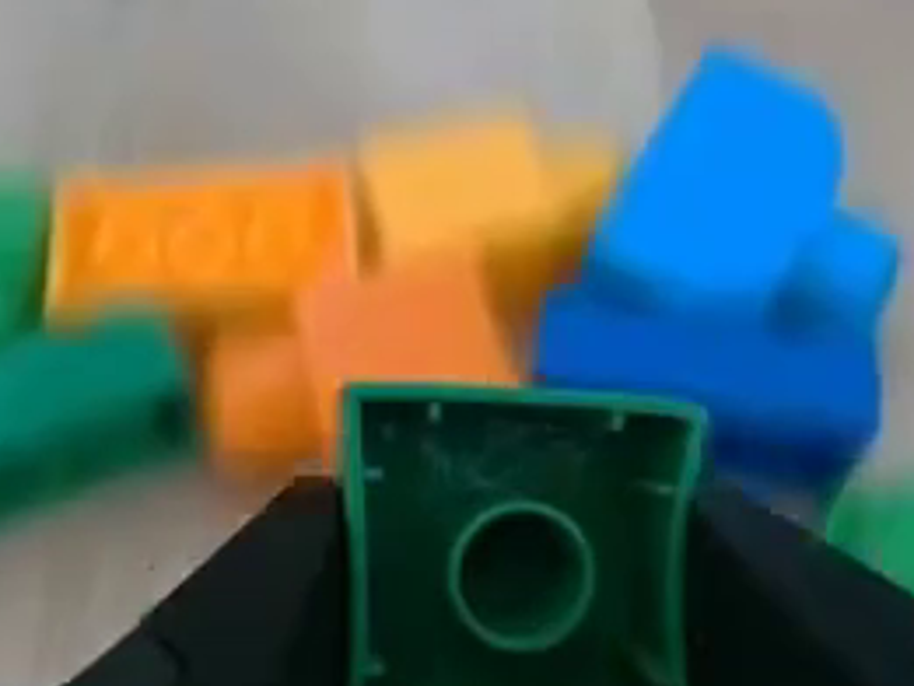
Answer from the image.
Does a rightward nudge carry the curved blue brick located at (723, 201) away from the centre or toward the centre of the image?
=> away from the centre
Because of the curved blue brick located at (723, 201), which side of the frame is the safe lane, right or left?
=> left
